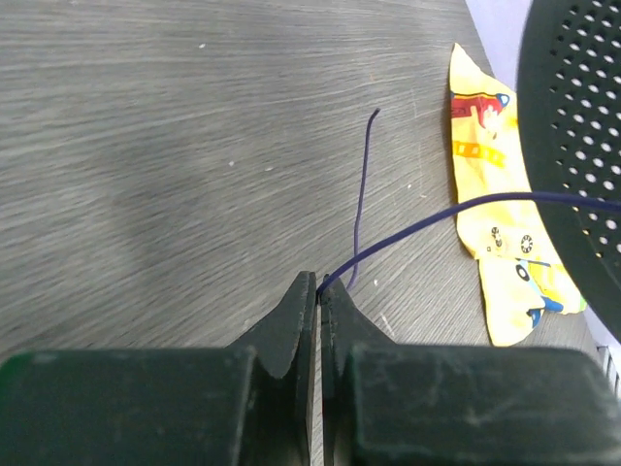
Query: What's the camera depth reading for the surface at <546, 133> in centimeters?
Result: 10.6
Query: Compute the depth of the surface at <465, 309> in camera coordinates. (in centimeters)
Result: 31.1
Query: depth check: the surface at <268, 352> vs the surface at <211, 198>, which is farther
Result: surface at <211, 198>
Query: Am I right that the surface at <559, 295> is closer to the camera than the surface at <43, 119>, or not? Write 1 for yes and 0 for no.
Result: 0
